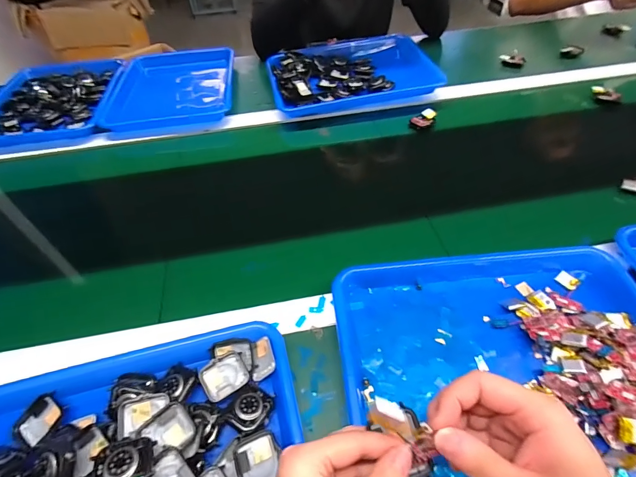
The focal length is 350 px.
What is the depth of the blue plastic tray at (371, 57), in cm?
76.4
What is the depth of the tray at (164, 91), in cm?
77.9
